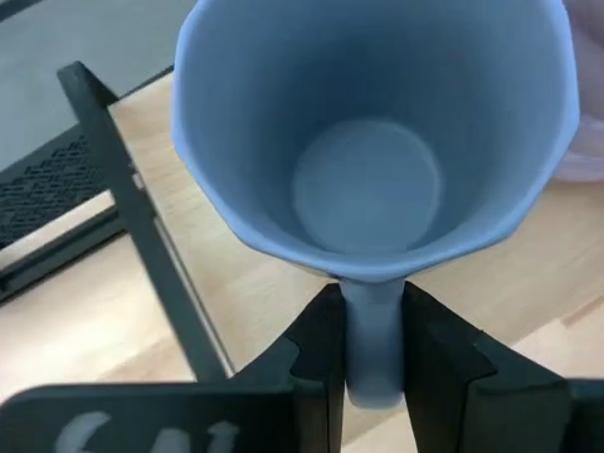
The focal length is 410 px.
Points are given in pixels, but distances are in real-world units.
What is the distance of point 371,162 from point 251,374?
9.6 centimetres

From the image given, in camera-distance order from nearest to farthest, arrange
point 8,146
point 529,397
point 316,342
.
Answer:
point 529,397 < point 316,342 < point 8,146

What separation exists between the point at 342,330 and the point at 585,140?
0.378 feet

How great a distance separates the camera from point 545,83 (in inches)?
3.26

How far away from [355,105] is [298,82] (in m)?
0.024

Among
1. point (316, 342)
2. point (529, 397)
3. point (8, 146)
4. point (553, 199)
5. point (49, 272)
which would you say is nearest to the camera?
point (529, 397)

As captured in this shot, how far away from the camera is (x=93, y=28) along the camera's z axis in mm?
1429

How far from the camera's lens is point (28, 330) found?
1.157ft

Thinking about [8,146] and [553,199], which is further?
[8,146]

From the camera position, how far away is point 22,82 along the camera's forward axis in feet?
4.649

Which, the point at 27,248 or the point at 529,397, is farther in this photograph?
the point at 27,248

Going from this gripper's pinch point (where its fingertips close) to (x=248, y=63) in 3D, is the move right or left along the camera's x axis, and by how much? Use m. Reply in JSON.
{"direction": "left", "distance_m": 0.032}

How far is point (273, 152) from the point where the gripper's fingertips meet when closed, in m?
0.055

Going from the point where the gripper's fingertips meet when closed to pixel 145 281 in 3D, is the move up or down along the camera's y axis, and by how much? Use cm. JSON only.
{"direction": "down", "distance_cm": 2.6}

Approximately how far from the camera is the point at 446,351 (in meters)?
0.066

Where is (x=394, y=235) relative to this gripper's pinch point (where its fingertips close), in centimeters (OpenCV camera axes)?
(1.3, -1.7, 2.5)

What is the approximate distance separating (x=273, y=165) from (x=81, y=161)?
699 mm

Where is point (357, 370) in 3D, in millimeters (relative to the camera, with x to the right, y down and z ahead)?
(13, 33, 93)

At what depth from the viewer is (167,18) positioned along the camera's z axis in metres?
1.404

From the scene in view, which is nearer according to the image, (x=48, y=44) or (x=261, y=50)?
(x=261, y=50)

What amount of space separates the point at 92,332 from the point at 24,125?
1.331 m

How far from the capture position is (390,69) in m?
0.123

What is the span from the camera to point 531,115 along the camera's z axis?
0.088 metres

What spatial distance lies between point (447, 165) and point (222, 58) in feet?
0.251

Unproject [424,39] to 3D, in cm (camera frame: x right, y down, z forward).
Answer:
(3.4, -5.1, 11.0)

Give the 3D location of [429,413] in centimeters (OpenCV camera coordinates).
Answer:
(2.4, 3.5, 7.4)

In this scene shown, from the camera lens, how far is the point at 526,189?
3.03 inches
